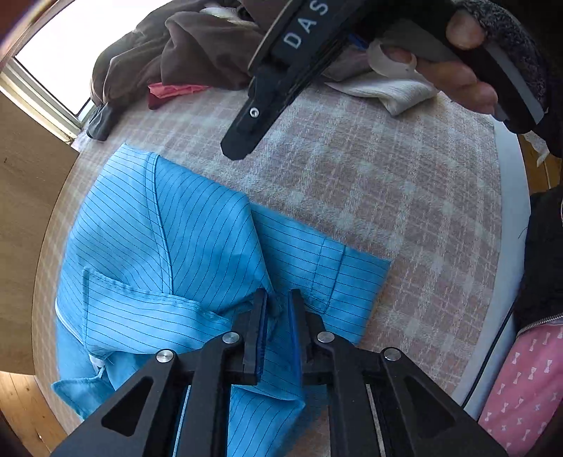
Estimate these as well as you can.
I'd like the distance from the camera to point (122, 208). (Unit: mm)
131
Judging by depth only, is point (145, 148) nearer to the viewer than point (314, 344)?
no
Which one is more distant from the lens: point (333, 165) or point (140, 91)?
point (140, 91)
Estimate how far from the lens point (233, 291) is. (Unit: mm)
125
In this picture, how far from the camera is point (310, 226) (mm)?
146
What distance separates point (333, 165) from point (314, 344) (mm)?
126
